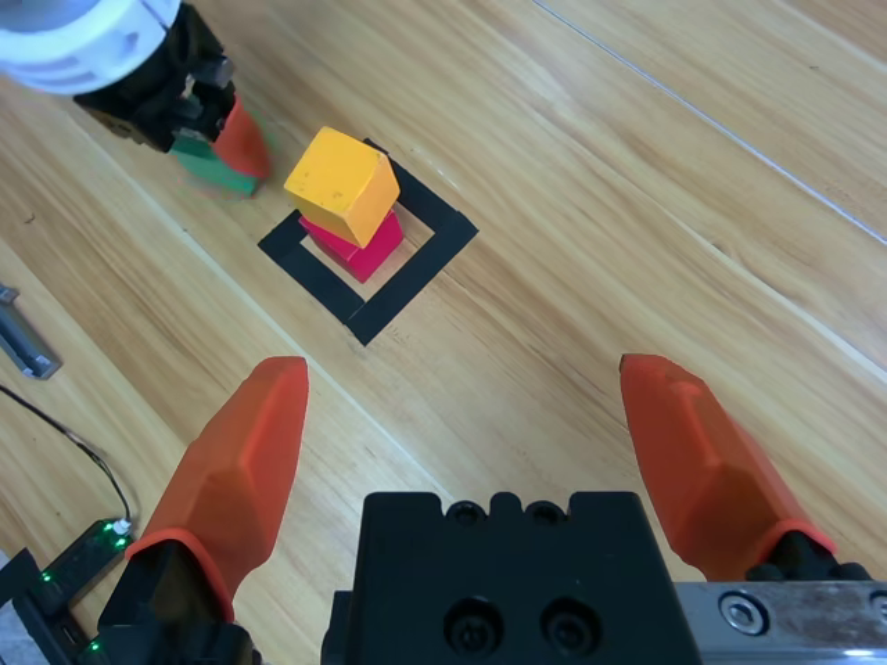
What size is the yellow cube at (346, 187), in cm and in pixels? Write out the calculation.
Real size ≈ 5.2 cm
Edge pixels: (299, 162), (388, 210)
Size in pixels = √((388 − 299)² + (210 − 162)²) = 101 px
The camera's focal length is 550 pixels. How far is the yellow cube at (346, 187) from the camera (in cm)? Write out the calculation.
Distance from the camera = focal length × real size ÷ size in pixels = 550 × 5.2 ÷ 101 = 28.3 cm
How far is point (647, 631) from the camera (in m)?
0.065
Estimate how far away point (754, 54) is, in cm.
35.4
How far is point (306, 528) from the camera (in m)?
0.313
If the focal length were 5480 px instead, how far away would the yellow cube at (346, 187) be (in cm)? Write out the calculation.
Distance from the camera = focal length × real size ÷ size in pixels = 5480 × 5.2 ÷ 101 = 282.1 cm
